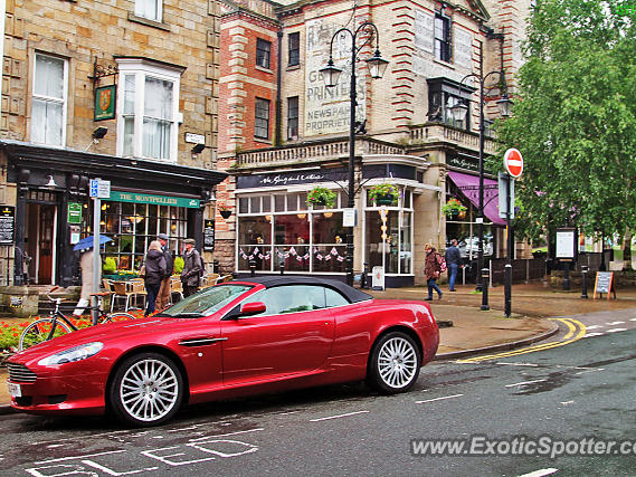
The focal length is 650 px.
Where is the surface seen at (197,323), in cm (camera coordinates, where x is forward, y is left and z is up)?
(710, 131, -92)

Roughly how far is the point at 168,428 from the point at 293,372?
1518 mm

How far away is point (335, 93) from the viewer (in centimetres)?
3359

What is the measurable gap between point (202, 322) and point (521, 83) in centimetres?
2523

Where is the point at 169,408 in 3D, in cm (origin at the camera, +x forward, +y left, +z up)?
(674, 153, -175)

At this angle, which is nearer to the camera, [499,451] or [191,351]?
[499,451]

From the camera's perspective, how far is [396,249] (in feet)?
94.1

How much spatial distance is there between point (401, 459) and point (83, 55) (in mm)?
15703

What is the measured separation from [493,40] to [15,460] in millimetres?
36506

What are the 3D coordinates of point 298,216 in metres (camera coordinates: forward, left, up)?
(31.09, 0.90, 1.06)

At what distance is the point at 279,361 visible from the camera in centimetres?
729

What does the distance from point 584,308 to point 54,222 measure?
15.1m

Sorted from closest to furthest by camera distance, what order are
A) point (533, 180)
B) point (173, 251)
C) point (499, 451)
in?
point (499, 451) < point (173, 251) < point (533, 180)

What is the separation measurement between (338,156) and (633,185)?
12.3 m

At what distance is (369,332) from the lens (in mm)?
7910

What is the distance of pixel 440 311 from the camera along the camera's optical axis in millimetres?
18146

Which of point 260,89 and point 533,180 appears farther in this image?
point 260,89

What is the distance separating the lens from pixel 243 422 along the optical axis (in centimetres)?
681

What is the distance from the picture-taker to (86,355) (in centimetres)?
649

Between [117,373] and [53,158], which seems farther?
[53,158]

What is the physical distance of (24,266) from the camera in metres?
16.4

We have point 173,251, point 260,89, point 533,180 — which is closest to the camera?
point 173,251

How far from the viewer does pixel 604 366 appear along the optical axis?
978 cm
